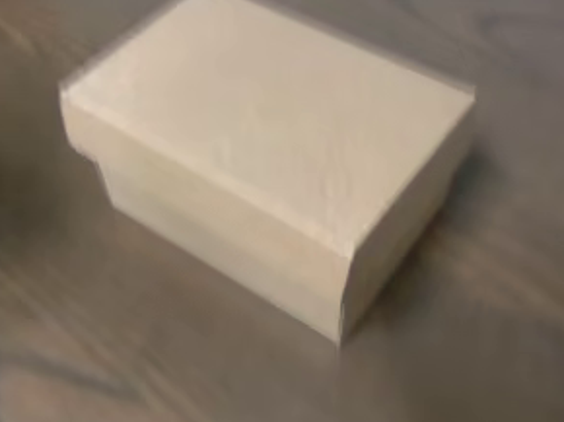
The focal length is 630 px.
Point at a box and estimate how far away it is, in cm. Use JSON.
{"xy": [273, 139], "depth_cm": 33.5}
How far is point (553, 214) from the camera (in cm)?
43.1
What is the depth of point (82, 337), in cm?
40.1
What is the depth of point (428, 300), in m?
0.40
